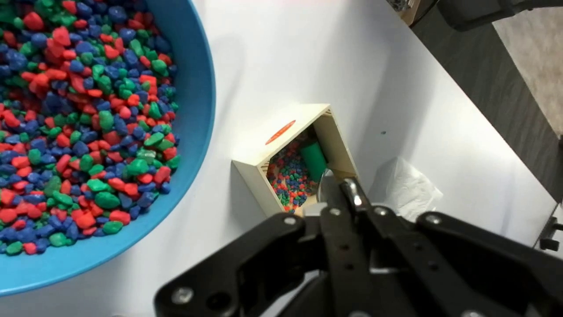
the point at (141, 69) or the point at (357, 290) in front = The point at (357, 290).
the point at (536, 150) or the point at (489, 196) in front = The point at (489, 196).
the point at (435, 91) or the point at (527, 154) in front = The point at (435, 91).
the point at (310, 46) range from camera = 17.9 inches.
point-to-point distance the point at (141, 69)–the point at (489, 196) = 36.2 inches.
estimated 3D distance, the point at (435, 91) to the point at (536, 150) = 131.6 inches.
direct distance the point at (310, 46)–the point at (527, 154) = 136.2 inches.
